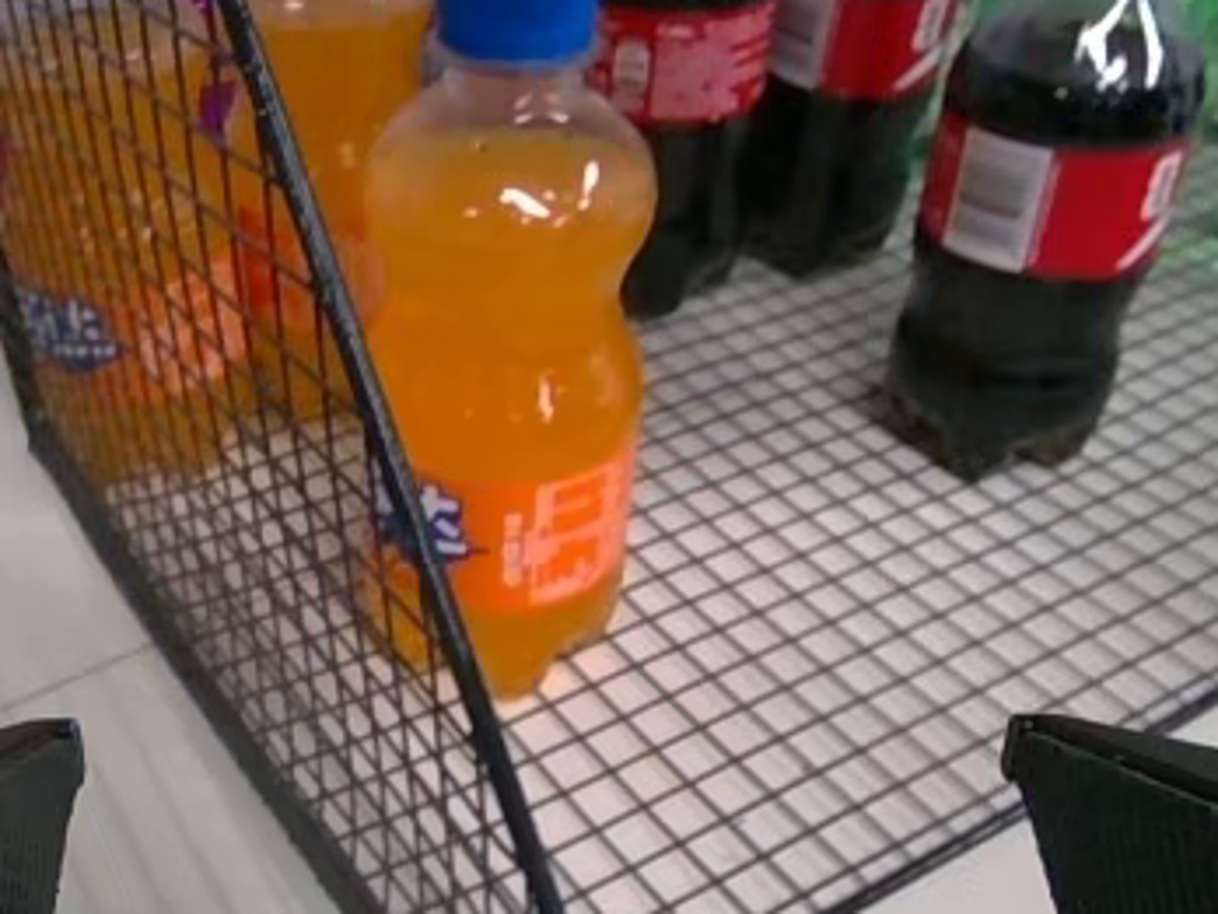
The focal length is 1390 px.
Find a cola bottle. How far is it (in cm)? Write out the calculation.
Position in the image: (1076, 78)
Edge pixels: (944, 119), (1177, 183)
Apparent span = sqrt((1177 - 944)^2 + (183 - 119)^2) = 242 px
Actual span ≈ 5.6 cm
Depth = focal length * actual span / apparent span = 1390 * 5.6 / 242 = 32.2 cm
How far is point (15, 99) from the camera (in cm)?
31.9
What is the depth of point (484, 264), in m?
0.25
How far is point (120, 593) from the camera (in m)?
0.35
